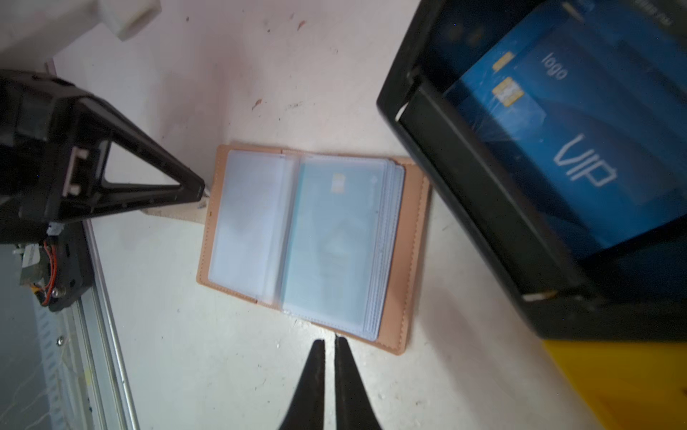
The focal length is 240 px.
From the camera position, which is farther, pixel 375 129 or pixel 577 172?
pixel 375 129

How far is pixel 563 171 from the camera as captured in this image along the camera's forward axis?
105 millimetres

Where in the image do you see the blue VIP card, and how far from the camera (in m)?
[580, 148], 0.101 m

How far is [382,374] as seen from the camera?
0.462 feet

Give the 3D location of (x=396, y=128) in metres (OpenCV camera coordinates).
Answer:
(0.032, -0.039, 0.117)

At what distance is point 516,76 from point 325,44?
0.397 feet

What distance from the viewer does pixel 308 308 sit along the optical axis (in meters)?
0.146

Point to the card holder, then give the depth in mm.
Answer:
[312,241], 150 mm

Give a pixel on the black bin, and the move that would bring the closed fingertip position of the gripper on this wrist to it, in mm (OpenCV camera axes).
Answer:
[464,178], offset (56, -64, 5)

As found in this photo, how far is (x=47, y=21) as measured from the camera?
113mm

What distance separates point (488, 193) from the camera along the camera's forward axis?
0.306ft

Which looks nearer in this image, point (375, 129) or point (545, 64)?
point (545, 64)

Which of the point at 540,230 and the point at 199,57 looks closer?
the point at 540,230

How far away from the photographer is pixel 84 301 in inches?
10.13

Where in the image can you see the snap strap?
[174, 214]

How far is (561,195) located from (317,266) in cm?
12.3

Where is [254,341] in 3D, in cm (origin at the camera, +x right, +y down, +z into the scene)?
(-5.6, 8.7, 17.5)

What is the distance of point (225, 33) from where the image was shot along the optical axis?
0.210 m

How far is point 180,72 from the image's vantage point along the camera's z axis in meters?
0.229

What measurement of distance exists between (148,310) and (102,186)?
0.116m

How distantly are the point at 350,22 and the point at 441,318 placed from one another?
18.7 cm
